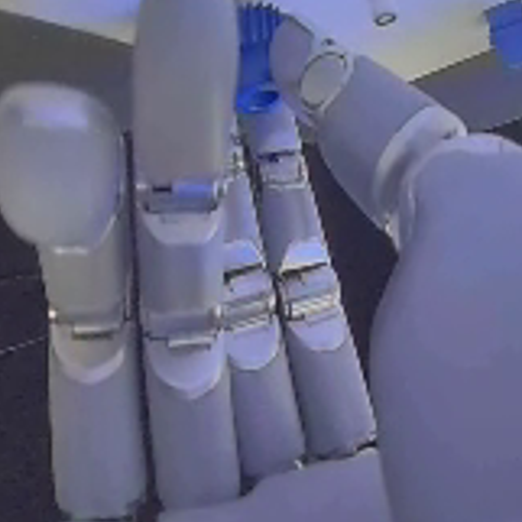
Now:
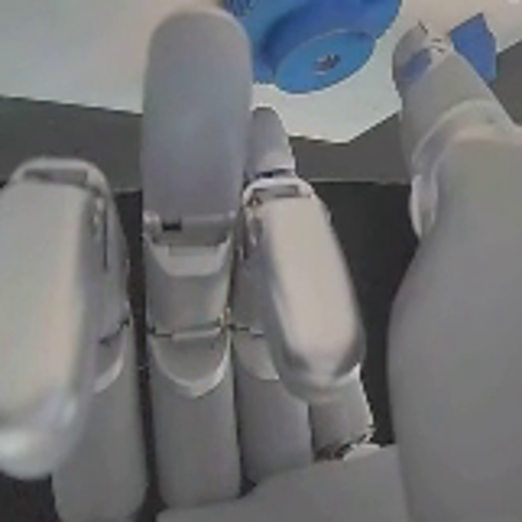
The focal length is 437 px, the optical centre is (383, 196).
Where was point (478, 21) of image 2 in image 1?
[517, 4]
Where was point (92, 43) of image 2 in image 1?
out of view
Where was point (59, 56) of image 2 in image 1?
out of view
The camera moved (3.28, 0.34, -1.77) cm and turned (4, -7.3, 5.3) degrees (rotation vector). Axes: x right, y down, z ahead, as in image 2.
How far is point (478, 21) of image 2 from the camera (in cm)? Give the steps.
In image 1: (517, 4)
Lens distortion: too large to triangulate
Depth ~ 20.2 cm
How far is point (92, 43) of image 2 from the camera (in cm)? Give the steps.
In image 1: out of view, so can't triangulate
Depth ~ 11.6 cm
